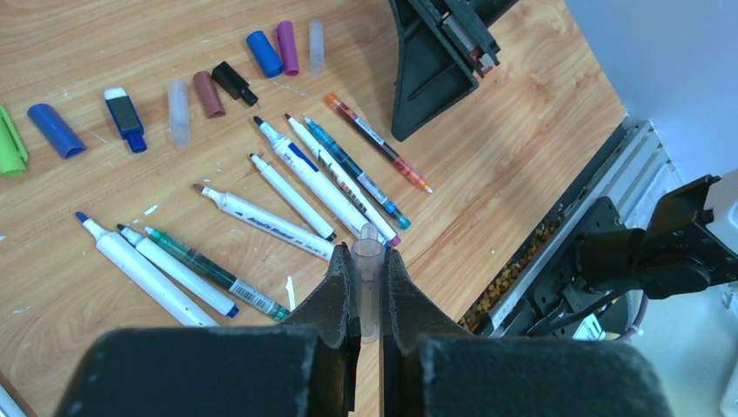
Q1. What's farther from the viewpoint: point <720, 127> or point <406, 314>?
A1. Farther: point <720, 127>

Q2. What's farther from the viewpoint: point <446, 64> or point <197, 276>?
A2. Farther: point <446, 64>

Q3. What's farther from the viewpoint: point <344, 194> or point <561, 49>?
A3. Farther: point <561, 49>

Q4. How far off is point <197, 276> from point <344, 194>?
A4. Just about 12.1 centimeters.

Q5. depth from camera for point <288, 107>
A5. About 29.1 centimeters from the camera.

